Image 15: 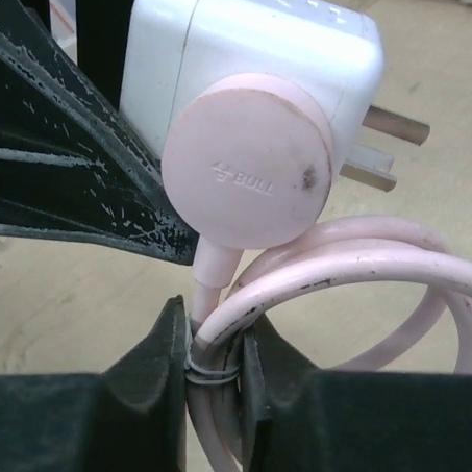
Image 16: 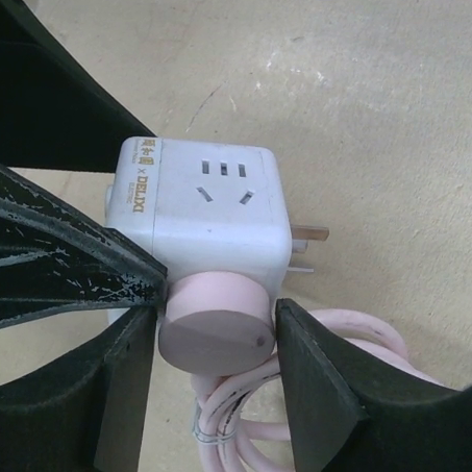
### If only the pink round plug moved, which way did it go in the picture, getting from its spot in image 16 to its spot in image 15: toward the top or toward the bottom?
toward the top

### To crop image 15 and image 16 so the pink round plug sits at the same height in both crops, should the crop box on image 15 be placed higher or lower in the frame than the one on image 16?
higher

